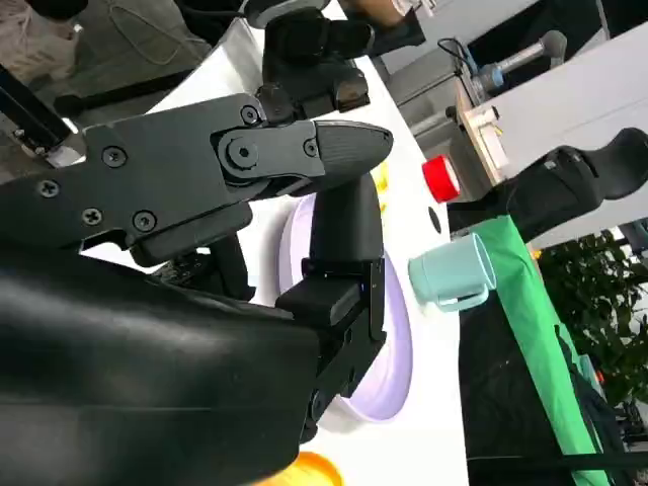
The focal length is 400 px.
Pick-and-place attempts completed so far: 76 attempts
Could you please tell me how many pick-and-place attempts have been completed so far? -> 76 attempts
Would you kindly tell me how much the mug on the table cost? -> I'm afraid the photo can't show what the mug cost.
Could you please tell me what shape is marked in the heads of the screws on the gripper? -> A cross shape
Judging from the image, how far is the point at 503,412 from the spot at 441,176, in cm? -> Roughly 49.5 centimeters
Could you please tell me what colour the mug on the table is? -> Light blue-green
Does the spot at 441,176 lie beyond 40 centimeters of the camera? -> Yes
